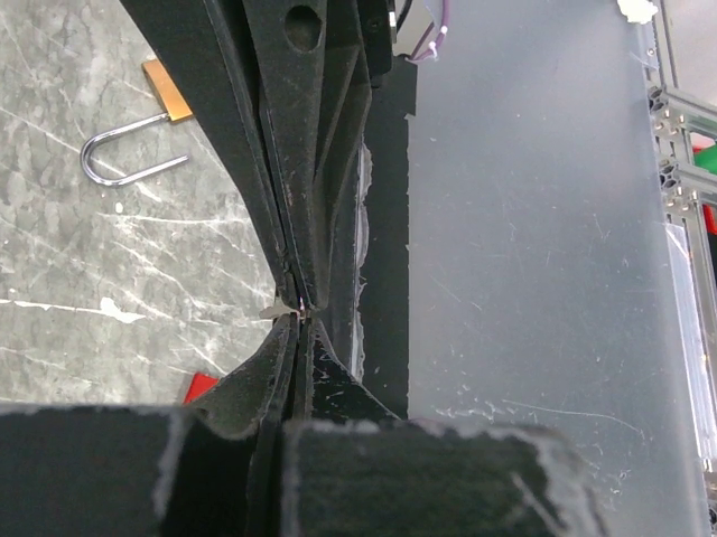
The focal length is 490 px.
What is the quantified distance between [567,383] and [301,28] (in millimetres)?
502

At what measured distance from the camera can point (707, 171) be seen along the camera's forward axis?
687 mm

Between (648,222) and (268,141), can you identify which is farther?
(648,222)

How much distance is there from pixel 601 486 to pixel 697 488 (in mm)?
147

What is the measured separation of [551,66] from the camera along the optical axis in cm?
63.8

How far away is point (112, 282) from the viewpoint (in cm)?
35.7

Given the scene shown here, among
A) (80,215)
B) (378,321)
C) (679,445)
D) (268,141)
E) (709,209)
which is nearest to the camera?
(268,141)

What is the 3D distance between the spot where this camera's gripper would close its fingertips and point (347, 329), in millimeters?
280

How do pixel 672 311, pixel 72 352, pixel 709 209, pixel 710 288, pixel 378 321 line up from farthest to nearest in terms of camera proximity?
pixel 709 209, pixel 710 288, pixel 672 311, pixel 378 321, pixel 72 352

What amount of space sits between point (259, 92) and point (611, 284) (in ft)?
1.866

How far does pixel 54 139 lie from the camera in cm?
36.3

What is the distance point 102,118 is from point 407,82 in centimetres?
30.8

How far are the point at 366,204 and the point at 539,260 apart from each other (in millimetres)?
211

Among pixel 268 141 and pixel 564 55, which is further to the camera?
pixel 564 55

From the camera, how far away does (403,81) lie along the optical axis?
0.524m

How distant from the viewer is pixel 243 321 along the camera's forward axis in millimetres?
393

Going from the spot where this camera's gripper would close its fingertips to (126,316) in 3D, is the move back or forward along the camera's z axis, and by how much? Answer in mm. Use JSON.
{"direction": "forward", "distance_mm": 207}

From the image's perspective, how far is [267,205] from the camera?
0.420 ft

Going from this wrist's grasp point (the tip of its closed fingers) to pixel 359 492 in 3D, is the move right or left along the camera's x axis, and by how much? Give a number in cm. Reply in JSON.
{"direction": "right", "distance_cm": 1.7}

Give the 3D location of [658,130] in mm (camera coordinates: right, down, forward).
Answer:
(419, -194, 705)

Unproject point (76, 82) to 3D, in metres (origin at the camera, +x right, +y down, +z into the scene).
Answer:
(-0.233, -0.154, 0.381)

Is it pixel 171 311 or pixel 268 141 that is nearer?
pixel 268 141

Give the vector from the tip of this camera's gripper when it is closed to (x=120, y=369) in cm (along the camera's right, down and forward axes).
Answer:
(-15.9, 5.7, 19.7)

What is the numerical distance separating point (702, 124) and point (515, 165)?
1.228 ft

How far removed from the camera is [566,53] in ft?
2.161

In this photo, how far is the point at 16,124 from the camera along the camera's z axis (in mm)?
354

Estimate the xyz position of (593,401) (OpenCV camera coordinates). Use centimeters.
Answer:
(24.8, 14.1, 52.7)
